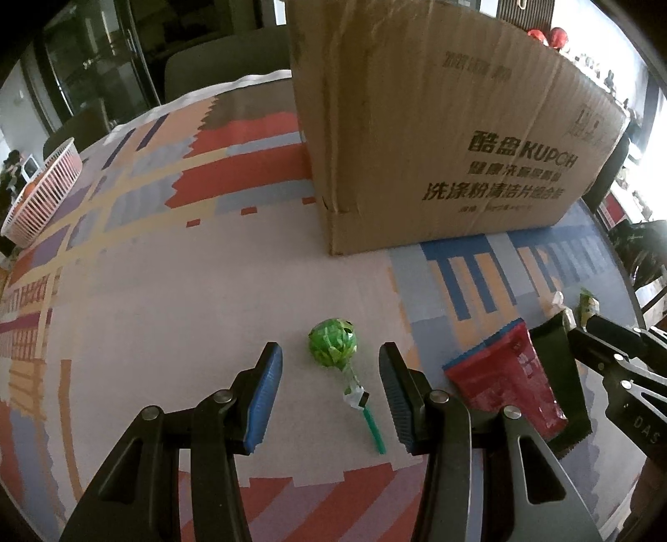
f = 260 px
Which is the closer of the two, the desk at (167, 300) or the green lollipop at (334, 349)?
Should be the green lollipop.

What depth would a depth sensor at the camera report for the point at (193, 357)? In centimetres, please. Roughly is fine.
Estimated at 14 cm.

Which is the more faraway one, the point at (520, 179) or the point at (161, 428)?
Probably the point at (520, 179).

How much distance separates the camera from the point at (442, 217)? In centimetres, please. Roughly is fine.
Around 14 cm.

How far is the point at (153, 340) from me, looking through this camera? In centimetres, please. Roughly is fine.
The camera is 14 cm from the point at (153, 340).

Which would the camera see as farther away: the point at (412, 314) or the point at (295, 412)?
The point at (412, 314), by depth.

